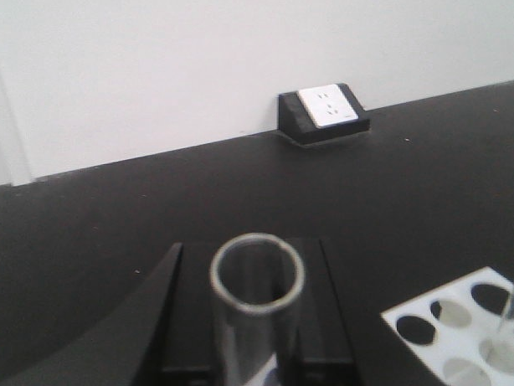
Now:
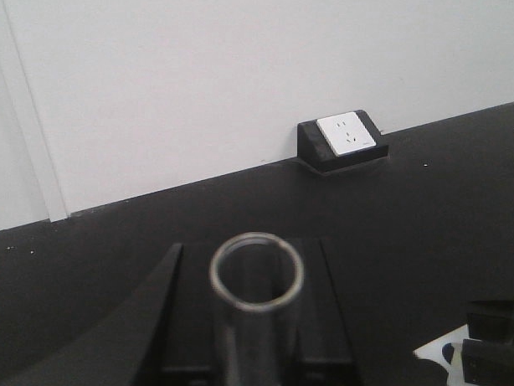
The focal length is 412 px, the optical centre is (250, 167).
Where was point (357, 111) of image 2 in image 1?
[339, 84]
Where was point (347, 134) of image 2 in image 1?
[329, 106]
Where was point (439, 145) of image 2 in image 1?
[421, 121]
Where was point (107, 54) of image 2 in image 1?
[76, 7]
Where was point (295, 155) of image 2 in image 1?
[275, 127]
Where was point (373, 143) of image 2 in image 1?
[355, 116]
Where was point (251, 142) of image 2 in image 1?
[230, 112]
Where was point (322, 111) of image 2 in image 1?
[304, 83]
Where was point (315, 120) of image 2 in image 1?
[296, 92]
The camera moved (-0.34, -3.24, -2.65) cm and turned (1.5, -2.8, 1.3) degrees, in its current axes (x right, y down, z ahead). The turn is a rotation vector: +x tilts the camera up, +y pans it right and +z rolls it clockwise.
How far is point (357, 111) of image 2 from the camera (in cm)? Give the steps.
Same point in image 1: (339, 84)
Lens distortion: small
Without the rotation = (339, 84) rotated by (-1.5, 2.8, -1.3) degrees = (358, 92)
Parallax in y = 92 − 111 = -19 px
Pixels from centre = 92 − 167 = -75 px
Depth = (focal length × move down − pixels from centre × move ahead) ÷ parallax = (412 × (-3.24) − (-75) × (-2.65)) ÷ (-19) = (-1334.88 − 198.75) ÷ (-19) = -1533.63 ÷ (-19) = 80.7 cm
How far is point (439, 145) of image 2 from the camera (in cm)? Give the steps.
Same point in image 1: (421, 121)
Lens distortion: small
Without the rotation = (421, 121) rotated by (-1.5, 2.8, -1.3) degrees = (444, 127)
Parallax in y = 127 − 145 = -18 px
Pixels from centre = 127 − 167 = -40 px
Depth = (focal length × move down − pixels from centre × move ahead) ÷ parallax = (412 × (-3.24) − (-40) × (-2.65)) ÷ (-18) = (-1334.88 − 106) ÷ (-18) = -1440.88 ÷ (-18) = 80.0 cm
